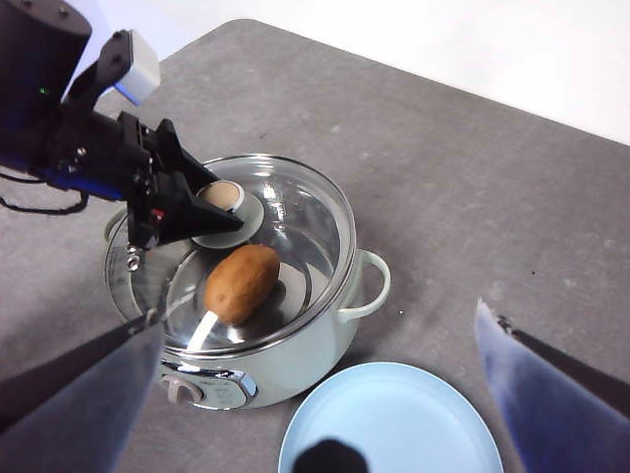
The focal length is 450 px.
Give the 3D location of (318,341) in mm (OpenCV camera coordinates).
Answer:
(3, 95, 409)

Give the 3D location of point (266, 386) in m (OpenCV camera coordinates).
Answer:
(-0.044, 0.136, 0.414)

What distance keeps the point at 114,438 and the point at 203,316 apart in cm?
41.1

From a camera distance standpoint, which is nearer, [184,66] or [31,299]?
[31,299]

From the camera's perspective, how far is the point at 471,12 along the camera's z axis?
0.68m

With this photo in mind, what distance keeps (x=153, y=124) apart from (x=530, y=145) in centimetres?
61.7

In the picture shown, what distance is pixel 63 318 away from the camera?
1.848ft

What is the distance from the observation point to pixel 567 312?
19.92 inches

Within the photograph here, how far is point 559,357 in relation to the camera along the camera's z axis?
4.03 inches

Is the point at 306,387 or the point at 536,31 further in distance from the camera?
the point at 536,31

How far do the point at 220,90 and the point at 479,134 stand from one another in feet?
1.53

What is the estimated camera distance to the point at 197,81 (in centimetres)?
86.4

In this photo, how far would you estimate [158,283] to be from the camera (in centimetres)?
48.4

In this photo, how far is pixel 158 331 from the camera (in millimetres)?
124

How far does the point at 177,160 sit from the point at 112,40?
115 millimetres

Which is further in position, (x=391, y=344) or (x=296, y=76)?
(x=296, y=76)

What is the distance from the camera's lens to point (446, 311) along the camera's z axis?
0.52 meters
